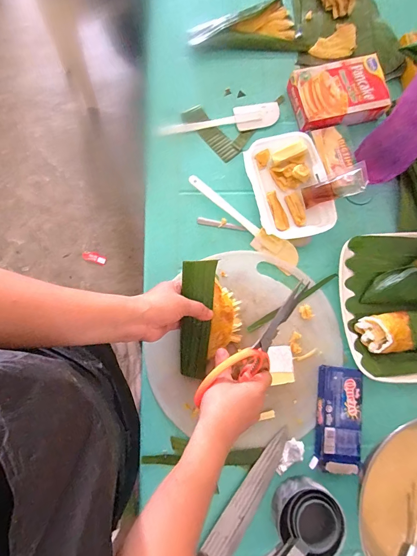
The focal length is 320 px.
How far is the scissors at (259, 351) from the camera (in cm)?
40.6
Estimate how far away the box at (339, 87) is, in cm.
57.5
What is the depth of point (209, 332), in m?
0.46
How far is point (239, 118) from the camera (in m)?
0.57
